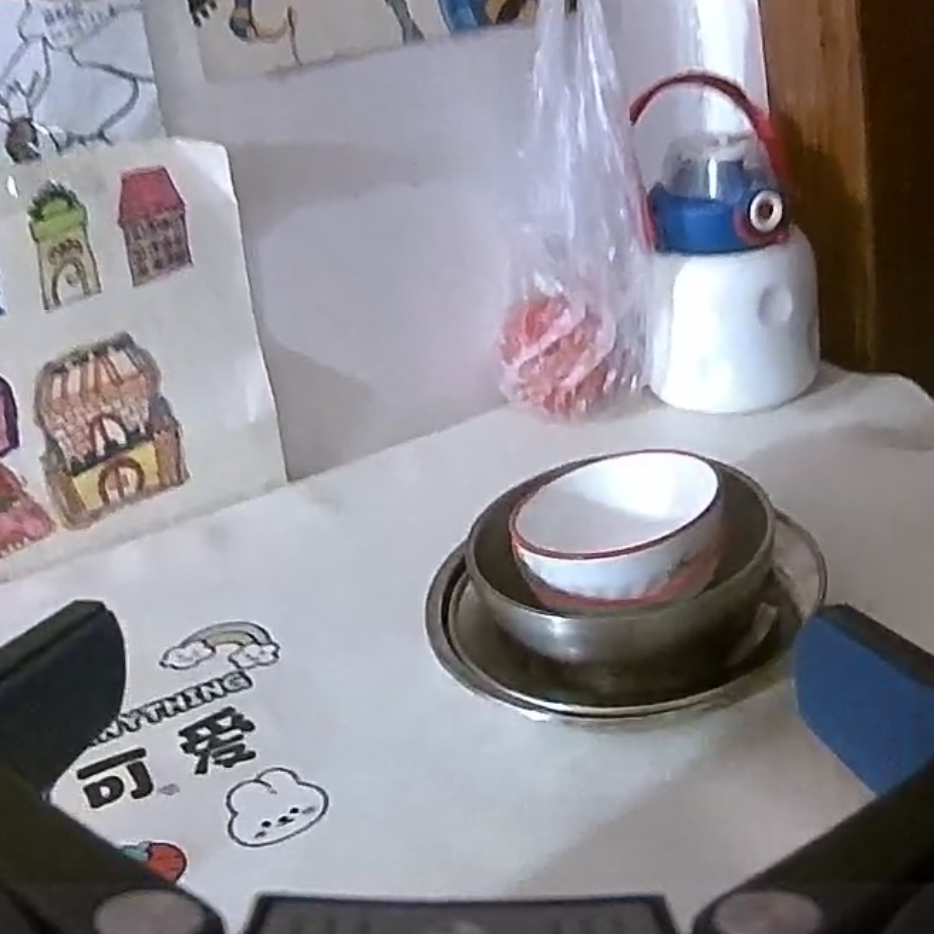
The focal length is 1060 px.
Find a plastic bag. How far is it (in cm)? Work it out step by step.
Pixel: (570, 341)
Endpoints: (564, 417), (609, 42)
Apparent size = sqrt((609 - 564)^2 + (417 - 42)^2) = 378 px
Real size ≈ 23.2 cm
Depth = focal length * real size / apparent size = 1060 * 23.2 / 378 = 65.1 cm
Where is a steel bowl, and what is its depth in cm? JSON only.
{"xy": [641, 644], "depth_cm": 39.8}
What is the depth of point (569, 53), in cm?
56.9
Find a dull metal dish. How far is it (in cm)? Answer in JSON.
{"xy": [467, 637], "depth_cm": 43.3}
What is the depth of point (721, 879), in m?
0.32
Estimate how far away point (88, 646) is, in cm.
11.4
